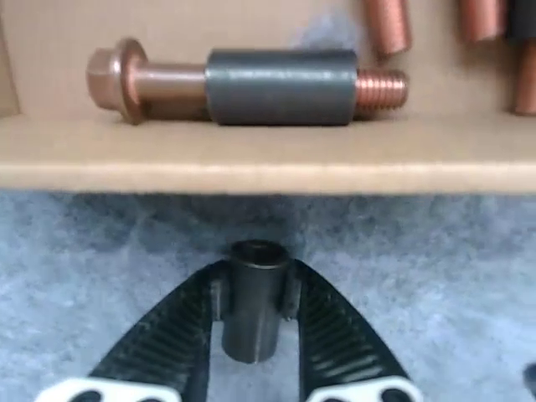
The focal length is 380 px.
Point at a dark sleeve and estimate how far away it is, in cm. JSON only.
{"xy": [251, 322], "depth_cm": 11.0}
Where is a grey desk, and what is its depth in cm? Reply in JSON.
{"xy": [469, 269], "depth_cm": 11.6}
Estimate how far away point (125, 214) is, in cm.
11.7
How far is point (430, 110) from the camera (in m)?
0.099
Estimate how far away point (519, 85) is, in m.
0.091
